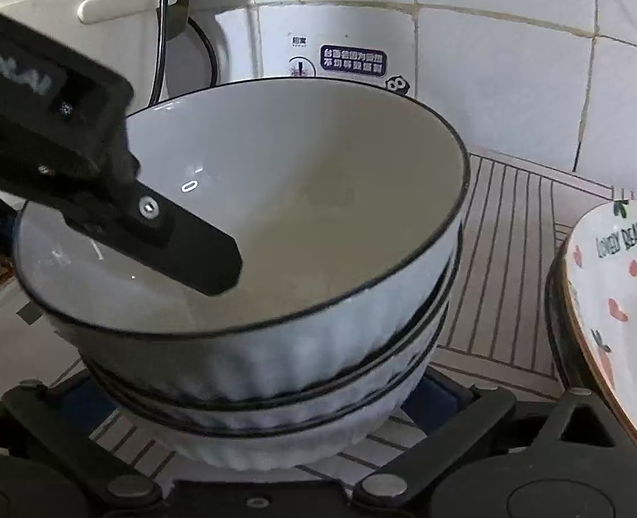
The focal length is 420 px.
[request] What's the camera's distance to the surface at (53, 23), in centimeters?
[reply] 19.6 centimeters
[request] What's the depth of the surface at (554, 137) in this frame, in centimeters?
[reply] 29.0 centimeters
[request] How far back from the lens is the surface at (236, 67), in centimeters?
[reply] 36.6 centimeters
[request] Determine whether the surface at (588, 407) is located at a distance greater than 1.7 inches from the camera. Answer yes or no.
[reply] Yes
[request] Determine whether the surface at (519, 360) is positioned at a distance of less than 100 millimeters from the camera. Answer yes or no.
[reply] No
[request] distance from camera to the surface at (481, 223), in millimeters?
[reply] 241 millimeters
